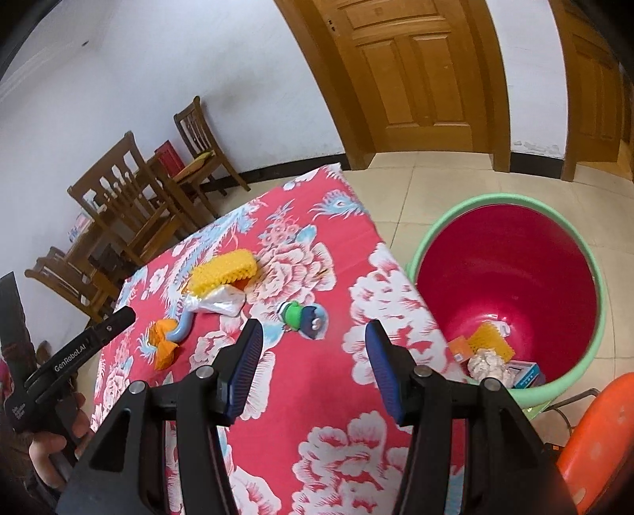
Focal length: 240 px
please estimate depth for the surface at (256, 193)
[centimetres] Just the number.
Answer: 182.6
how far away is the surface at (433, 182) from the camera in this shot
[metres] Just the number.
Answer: 1.116
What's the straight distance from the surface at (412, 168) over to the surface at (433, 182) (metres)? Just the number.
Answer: 0.199
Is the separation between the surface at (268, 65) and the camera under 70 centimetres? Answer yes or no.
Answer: No.
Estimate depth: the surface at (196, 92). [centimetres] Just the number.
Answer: 135.6
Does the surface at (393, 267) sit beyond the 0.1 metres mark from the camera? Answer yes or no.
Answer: Yes.
